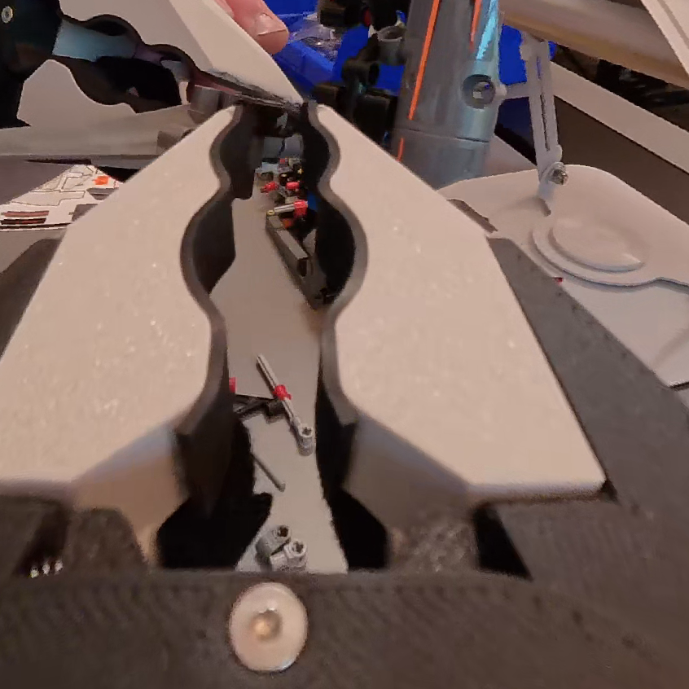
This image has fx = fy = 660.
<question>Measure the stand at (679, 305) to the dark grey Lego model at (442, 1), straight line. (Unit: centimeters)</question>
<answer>33.9 cm</answer>
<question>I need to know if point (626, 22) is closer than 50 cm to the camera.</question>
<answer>Yes</answer>
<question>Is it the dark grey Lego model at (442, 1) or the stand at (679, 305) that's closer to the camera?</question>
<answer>The dark grey Lego model</answer>
